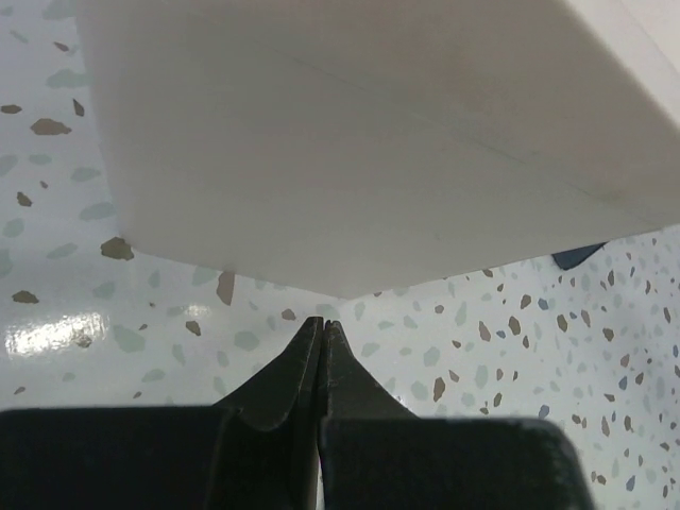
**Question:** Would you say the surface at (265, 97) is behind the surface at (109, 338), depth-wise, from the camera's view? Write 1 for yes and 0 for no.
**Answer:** 0

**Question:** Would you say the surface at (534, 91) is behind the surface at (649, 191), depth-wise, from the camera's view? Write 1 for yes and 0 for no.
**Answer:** 0

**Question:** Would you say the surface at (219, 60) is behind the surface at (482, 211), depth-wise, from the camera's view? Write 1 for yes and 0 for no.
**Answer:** 0

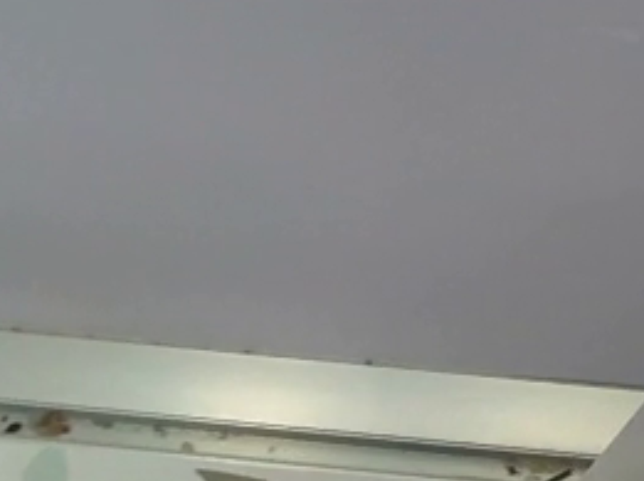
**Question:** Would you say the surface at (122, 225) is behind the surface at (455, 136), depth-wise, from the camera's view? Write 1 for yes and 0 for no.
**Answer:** 1

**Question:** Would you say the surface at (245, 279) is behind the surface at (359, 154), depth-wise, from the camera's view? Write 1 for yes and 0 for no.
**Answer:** 1

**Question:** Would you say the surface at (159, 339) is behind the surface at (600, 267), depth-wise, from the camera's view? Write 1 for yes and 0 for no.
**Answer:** 1

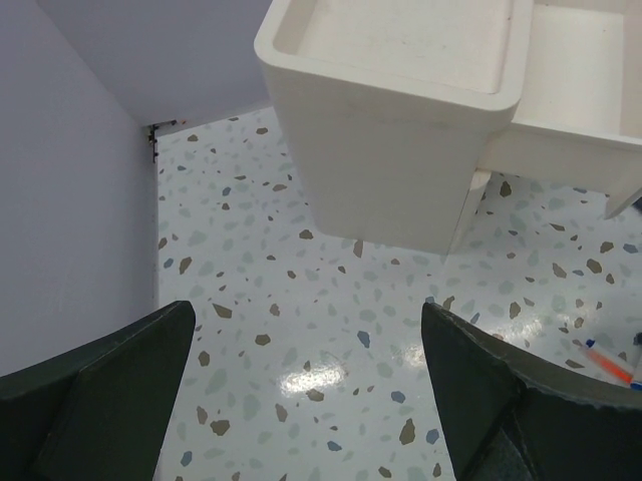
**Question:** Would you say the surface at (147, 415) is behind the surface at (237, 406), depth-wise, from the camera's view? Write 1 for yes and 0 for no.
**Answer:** 0

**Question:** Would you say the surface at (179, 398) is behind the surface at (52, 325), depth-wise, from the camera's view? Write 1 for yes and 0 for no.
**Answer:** 1

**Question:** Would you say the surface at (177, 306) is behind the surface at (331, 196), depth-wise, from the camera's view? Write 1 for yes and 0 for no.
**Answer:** 0

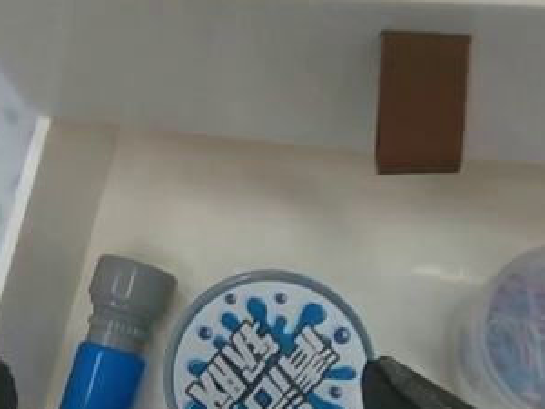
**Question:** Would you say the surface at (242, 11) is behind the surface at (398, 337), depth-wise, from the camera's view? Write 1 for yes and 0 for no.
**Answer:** 0

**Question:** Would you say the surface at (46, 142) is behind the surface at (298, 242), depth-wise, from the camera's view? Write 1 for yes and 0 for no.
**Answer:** 0

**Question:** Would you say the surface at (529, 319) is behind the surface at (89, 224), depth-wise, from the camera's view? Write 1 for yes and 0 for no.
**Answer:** 0

